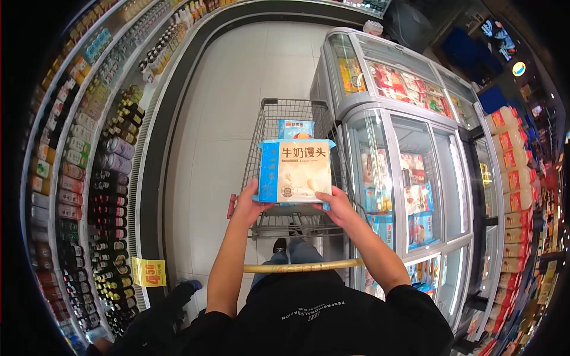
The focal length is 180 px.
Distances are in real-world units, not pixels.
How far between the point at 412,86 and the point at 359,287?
1.541 meters

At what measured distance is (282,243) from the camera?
4.732ft

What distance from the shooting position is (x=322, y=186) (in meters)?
0.540

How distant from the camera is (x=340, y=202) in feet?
1.587

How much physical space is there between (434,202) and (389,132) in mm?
752

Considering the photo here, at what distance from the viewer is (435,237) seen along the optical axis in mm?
991

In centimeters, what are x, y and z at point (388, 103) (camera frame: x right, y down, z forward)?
(48.2, -43.1, 81.5)

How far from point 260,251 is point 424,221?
128.6 centimetres

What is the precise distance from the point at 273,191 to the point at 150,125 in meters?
1.312

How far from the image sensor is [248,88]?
5.509ft

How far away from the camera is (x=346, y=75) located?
116.2 centimetres

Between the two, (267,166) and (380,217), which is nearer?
(267,166)

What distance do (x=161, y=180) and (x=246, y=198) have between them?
49.29 inches

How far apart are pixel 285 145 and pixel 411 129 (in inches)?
31.19

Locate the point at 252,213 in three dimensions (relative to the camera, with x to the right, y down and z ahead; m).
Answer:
(-0.131, 0.084, 0.506)

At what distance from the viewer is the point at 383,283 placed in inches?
15.79

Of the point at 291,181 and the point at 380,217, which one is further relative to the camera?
the point at 380,217

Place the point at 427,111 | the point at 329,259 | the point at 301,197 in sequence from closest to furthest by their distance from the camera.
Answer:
the point at 301,197 → the point at 427,111 → the point at 329,259

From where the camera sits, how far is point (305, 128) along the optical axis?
1.099 m

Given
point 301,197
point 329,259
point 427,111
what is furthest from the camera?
point 329,259

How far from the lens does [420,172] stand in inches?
45.18

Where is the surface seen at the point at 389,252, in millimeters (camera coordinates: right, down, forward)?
(236, 175, 405)

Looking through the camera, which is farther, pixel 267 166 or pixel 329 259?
pixel 329 259
